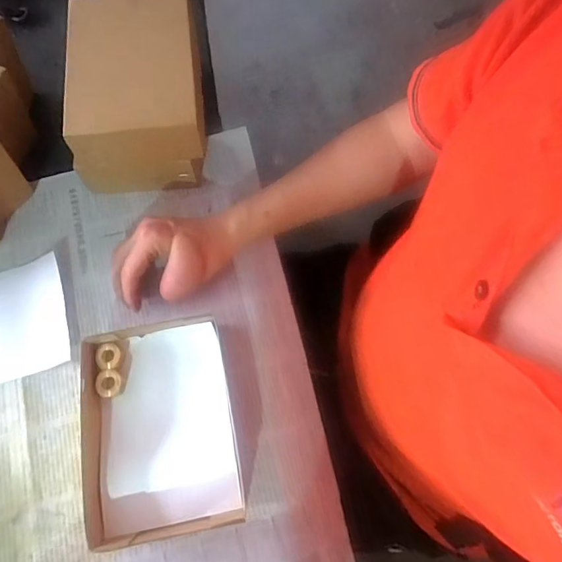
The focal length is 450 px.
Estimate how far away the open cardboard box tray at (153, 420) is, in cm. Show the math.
Opposite edges: (159, 324), (159, 539)
Actual size ≈ 18.2 cm
Size in pixels = 539 - 324 = 215 px
Depth = focal length · actual size / size in pixels = 450 · 18.2 / 215 = 38.1 cm
